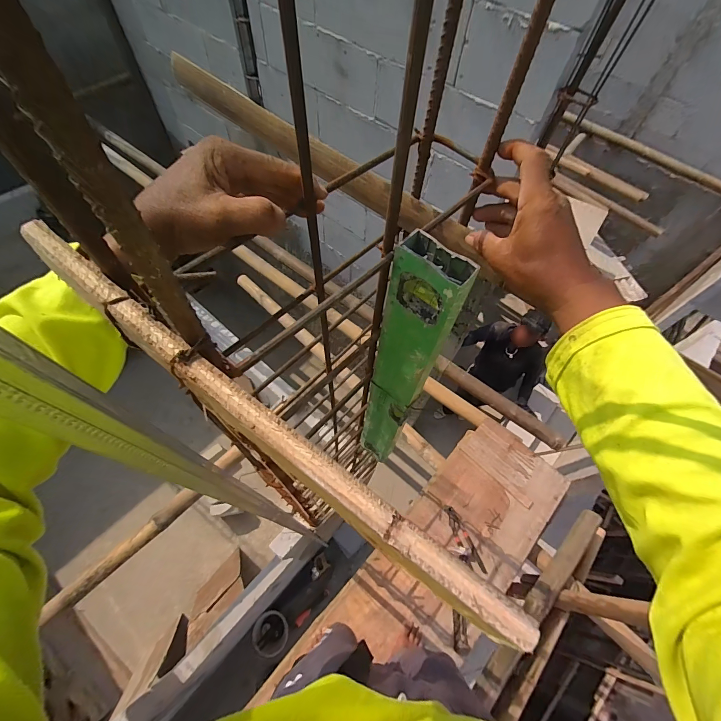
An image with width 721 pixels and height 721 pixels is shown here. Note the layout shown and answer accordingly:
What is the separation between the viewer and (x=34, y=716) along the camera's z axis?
0.169 m

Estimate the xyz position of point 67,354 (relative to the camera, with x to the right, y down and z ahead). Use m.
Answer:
(-0.190, -0.004, 0.228)

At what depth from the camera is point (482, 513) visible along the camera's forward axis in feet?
4.297

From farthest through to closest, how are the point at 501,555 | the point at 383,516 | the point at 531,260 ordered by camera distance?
the point at 501,555
the point at 531,260
the point at 383,516

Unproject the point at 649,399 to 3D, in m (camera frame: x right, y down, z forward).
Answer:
(0.192, 0.026, 0.234)

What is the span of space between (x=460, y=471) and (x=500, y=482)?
0.154m

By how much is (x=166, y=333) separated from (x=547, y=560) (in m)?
1.567

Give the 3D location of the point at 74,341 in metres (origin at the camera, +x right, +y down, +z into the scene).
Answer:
(-0.187, -0.012, 0.230)

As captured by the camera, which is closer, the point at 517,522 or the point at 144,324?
the point at 144,324

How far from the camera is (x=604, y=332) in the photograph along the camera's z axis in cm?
26.4

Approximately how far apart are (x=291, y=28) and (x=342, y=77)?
4.924 feet

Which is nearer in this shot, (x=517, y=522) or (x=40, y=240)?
(x=40, y=240)

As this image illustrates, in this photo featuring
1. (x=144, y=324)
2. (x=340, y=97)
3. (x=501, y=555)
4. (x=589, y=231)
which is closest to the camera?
(x=144, y=324)

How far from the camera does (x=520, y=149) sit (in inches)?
11.65

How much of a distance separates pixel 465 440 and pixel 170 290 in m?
1.434

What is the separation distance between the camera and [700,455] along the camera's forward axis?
20.6 cm

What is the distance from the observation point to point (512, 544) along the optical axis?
1.259 meters

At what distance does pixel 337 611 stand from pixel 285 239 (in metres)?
2.135

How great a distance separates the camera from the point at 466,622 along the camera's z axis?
113.8cm

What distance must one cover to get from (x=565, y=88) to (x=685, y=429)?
115.1 centimetres

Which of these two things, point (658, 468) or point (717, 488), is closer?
point (717, 488)

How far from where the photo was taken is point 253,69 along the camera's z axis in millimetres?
1629

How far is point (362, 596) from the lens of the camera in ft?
3.833
